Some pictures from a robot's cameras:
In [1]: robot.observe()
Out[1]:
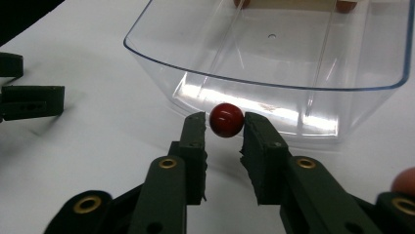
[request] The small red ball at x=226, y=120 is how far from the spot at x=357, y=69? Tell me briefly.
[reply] Around 11.8 centimetres.
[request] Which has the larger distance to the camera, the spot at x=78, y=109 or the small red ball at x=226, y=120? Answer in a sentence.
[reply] That's the spot at x=78, y=109.
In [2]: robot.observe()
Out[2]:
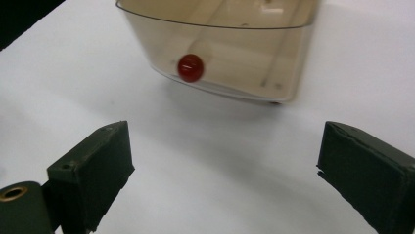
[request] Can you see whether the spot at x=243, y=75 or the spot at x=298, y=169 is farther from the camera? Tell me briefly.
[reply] The spot at x=243, y=75.
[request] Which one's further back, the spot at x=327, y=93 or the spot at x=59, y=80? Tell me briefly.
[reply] the spot at x=59, y=80
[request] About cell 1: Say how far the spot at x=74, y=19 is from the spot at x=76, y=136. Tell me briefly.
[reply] Roughly 20.0 centimetres.
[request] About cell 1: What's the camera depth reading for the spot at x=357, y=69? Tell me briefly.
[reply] 14.7 centimetres.
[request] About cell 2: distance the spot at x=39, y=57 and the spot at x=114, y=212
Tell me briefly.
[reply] Around 24.3 centimetres.
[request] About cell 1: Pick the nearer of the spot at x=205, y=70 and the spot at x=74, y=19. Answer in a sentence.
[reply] The spot at x=205, y=70 is closest.
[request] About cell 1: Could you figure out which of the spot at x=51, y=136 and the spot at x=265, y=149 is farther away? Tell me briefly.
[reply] The spot at x=51, y=136, I'd say.
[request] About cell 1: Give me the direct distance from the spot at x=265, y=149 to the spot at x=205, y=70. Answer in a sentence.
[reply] The distance is about 11.8 centimetres.
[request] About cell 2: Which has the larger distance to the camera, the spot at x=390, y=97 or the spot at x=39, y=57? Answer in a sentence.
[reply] The farther one is the spot at x=39, y=57.
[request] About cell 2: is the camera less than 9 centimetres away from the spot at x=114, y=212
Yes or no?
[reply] no
